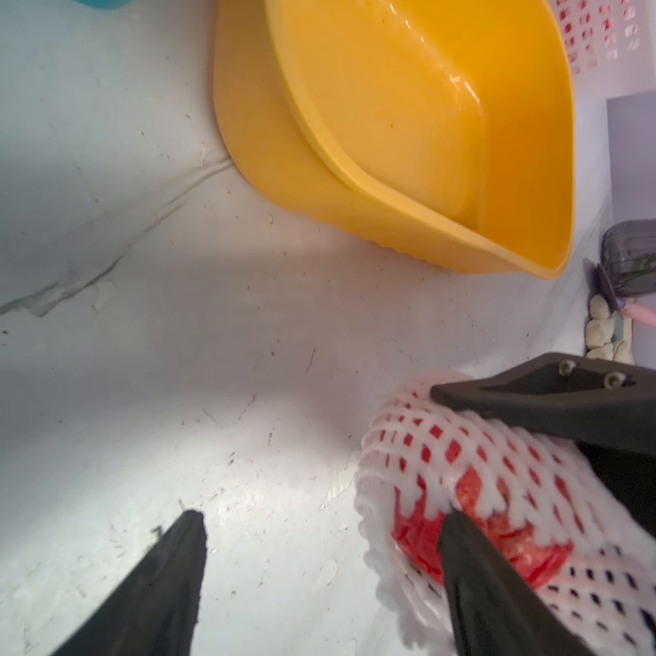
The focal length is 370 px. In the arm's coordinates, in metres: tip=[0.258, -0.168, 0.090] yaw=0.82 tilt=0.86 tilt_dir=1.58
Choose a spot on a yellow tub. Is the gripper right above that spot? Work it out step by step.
Yellow tub: at (398, 112)
Where the gripper would land: (212, 466)
Offset right in the image ≈ 0.110 m
Offset up in the image ≈ 0.184 m
Image right, in the arm's axes = (cos(yaw), sin(yaw)) = (cos(0.82), sin(0.82)) = (0.682, 0.731)
Image up, in the arm's axes = (-sin(yaw), cos(yaw)) = (-0.731, 0.682)
Move = offset right × image right + offset up × image up = 0.110 × (0.682, 0.731) + 0.184 × (-0.731, 0.682) = (-0.059, 0.206) m
New position = tip + move = (0.258, -0.168) + (-0.059, 0.206) = (0.199, 0.038) m
Distance to move = √((-0.059)² + 0.206²) = 0.214 m
Lined up (within 0.02 m)? 0.214 ≥ 0.02, so no
